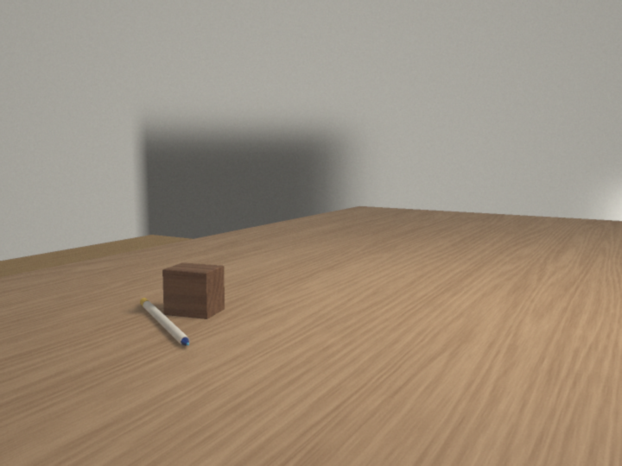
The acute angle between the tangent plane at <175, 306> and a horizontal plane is 90 deg.
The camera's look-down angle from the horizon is 8 deg.
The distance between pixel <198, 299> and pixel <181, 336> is 0.07 meters.
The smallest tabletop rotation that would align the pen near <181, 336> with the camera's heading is 29 deg.
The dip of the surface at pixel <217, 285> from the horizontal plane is 90 deg.
